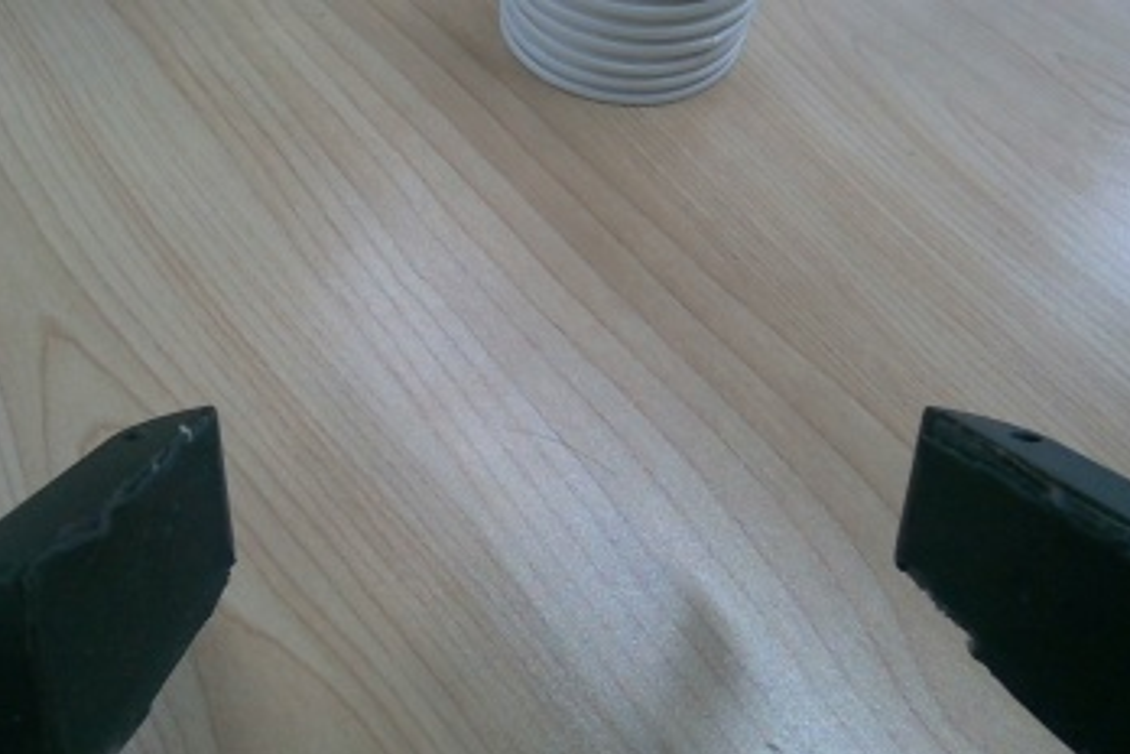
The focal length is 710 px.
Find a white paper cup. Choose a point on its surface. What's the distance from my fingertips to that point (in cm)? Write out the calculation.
Where the fingertips would meet: pixel (554, 430), depth ≈ 11.2 cm
White paper cup: pixel (631, 53), depth ≈ 18.1 cm
Forward = object depth − fingertip depth = 18.1 − 11.2 = 6.9 cm
Right of the fingertips ≈ 2.5 cm
Down from the fingertips ≈ -9.3 cm
Distance = √(forward² + right² + down²) = √(6.9² + 2.5² + (-9.3)²) = 11.8 cm
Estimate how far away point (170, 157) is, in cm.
18.1
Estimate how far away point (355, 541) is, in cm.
13.7
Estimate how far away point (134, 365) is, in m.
0.152
